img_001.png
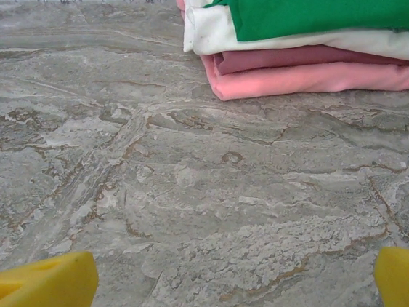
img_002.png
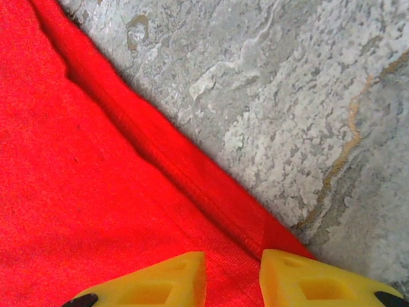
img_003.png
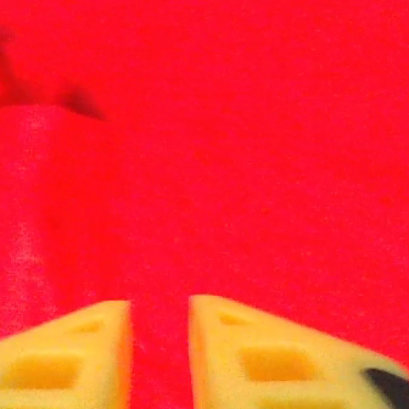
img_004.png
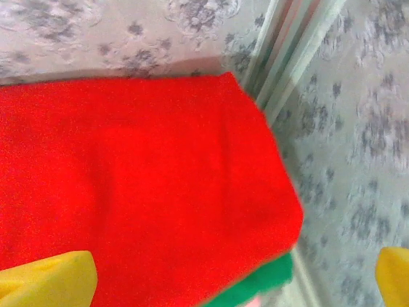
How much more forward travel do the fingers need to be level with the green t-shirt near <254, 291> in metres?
Roughly 0.099 metres
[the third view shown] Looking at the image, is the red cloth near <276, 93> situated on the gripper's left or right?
Right
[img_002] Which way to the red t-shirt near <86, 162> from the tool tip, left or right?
Left
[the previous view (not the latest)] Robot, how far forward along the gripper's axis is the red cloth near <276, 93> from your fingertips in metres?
Roughly 0.136 metres
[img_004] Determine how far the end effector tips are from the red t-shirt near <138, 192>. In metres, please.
Roughly 0.142 metres
